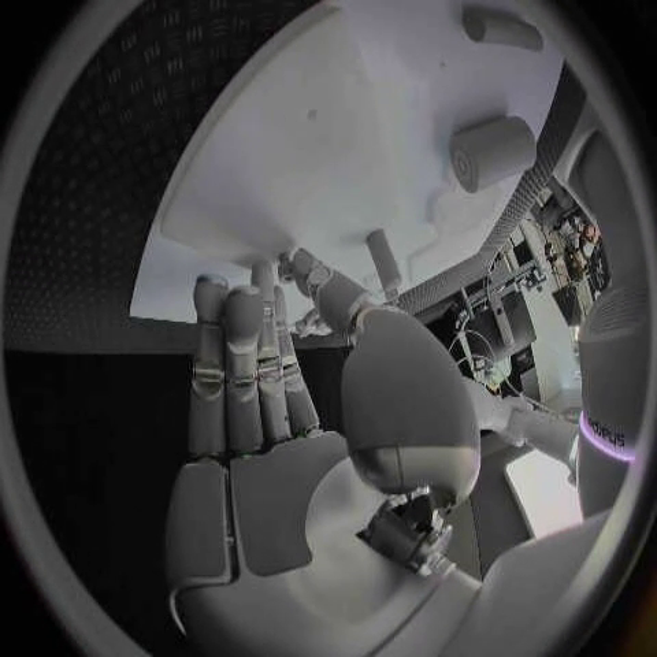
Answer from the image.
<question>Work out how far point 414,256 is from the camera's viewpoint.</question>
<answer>around 223mm</answer>
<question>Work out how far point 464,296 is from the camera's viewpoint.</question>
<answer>around 1021mm</answer>
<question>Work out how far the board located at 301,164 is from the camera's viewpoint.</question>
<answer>around 74mm</answer>
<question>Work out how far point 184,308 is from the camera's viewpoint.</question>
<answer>around 149mm</answer>
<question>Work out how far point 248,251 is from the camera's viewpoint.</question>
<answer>around 109mm</answer>
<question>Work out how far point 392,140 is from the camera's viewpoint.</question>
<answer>around 78mm</answer>
